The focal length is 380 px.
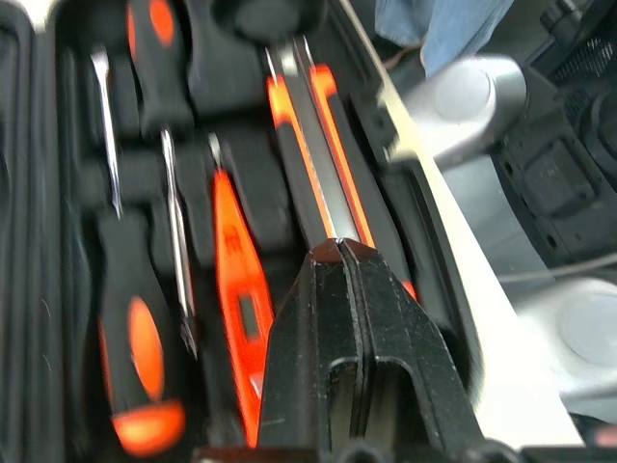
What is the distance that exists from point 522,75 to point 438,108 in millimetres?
78

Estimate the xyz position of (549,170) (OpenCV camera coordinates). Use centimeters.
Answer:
(19.9, -5.2, 31.3)

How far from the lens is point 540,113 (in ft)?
1.092

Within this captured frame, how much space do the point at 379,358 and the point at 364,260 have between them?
0.024 m

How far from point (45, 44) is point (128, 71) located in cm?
3.6

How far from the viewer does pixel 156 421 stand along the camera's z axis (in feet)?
0.396

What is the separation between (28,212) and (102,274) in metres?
0.037

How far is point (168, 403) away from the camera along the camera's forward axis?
4.86 inches

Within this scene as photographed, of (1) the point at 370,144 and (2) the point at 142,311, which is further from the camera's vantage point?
(1) the point at 370,144

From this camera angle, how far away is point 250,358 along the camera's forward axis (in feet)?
0.433

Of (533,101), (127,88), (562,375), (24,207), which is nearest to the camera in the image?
(24,207)

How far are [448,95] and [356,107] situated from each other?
22.9cm

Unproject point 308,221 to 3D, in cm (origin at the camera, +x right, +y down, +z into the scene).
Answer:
(0.0, -0.5, 14.9)

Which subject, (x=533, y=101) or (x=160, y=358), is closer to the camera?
(x=160, y=358)

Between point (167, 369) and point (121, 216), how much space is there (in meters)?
0.062

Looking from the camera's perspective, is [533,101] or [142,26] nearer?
[142,26]

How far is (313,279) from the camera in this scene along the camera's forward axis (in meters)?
0.071

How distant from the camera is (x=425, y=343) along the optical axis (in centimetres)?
6.3

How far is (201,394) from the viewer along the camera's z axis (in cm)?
13.2

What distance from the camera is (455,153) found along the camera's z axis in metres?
0.363

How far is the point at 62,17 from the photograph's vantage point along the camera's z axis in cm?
18.4

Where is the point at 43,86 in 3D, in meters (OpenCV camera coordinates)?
(-0.116, -0.064, 0.165)

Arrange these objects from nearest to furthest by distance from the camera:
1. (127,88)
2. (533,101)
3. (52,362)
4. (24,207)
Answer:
1. (52,362)
2. (24,207)
3. (127,88)
4. (533,101)
